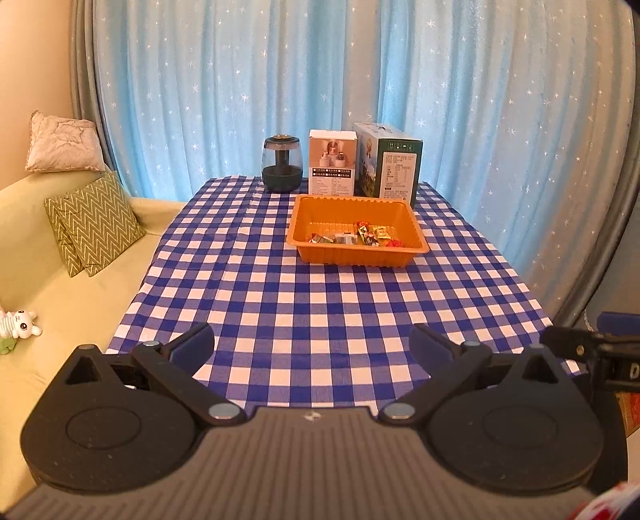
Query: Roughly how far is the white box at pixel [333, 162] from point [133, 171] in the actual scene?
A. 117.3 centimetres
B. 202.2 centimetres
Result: A
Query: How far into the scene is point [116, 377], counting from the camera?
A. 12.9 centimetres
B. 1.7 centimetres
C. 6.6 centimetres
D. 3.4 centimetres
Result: C
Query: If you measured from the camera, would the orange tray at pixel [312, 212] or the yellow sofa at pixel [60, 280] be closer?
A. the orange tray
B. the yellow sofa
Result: A
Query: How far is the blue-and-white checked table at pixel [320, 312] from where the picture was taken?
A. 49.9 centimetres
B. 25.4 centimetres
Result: A
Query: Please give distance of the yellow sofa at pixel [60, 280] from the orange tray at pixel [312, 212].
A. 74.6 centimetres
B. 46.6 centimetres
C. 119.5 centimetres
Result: C
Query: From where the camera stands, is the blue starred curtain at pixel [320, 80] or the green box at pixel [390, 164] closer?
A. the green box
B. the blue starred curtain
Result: A
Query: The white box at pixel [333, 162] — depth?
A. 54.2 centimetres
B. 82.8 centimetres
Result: B
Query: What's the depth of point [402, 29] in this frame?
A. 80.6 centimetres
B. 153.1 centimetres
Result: A
